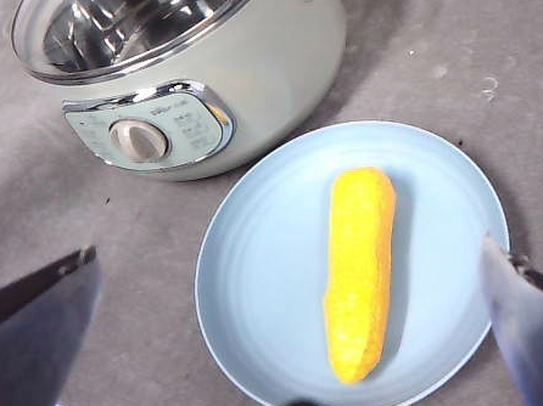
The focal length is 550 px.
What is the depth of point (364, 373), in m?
0.30
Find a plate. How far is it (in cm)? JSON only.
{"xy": [261, 268], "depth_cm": 37.7}
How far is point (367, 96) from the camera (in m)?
0.44
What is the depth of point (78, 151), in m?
0.54
